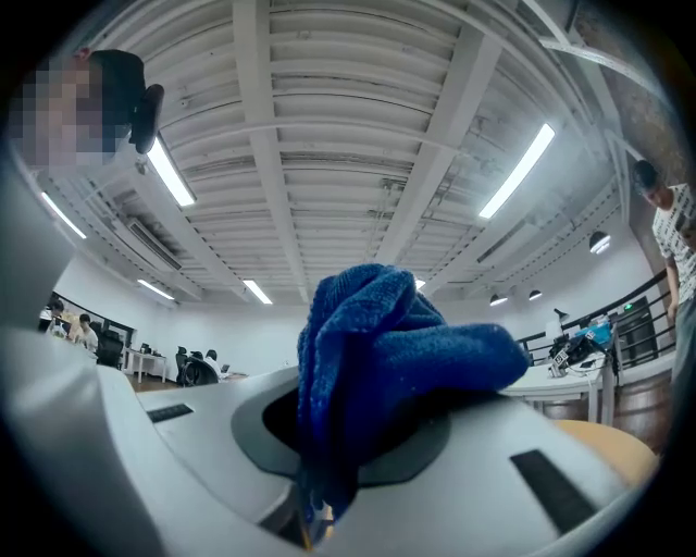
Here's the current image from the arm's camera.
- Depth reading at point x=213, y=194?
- 1.58 m
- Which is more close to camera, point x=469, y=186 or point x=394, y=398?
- point x=394, y=398
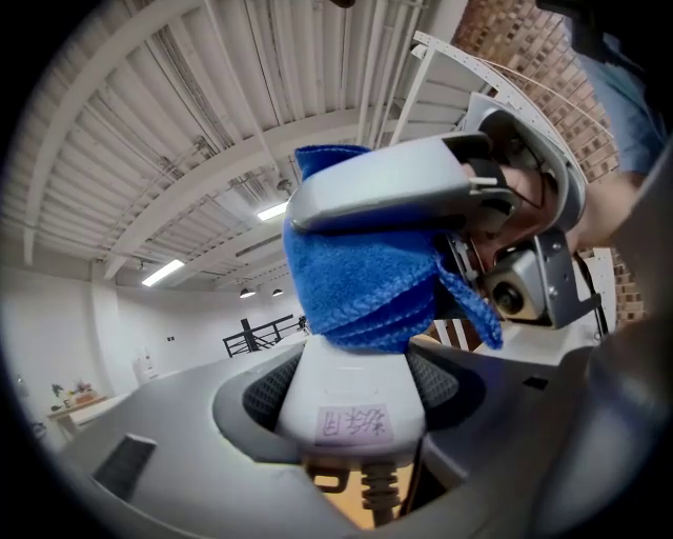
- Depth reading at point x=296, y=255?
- 0.08 m
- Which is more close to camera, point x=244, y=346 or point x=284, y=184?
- point x=284, y=184
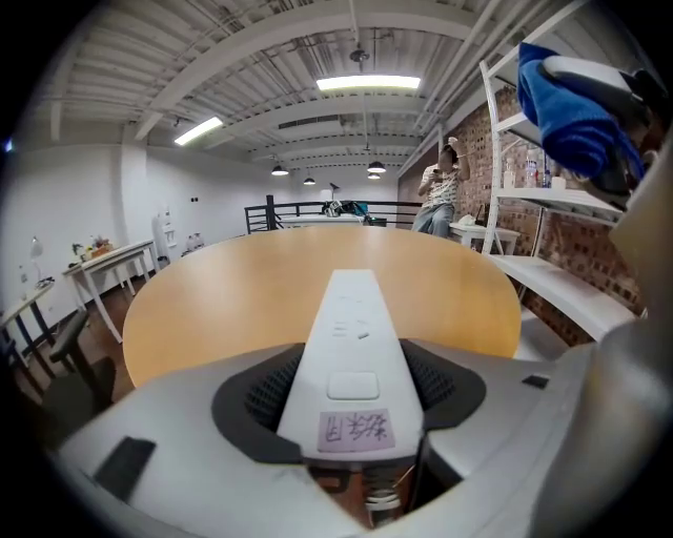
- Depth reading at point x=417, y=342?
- 0.08 m
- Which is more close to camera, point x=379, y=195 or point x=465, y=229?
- point x=465, y=229
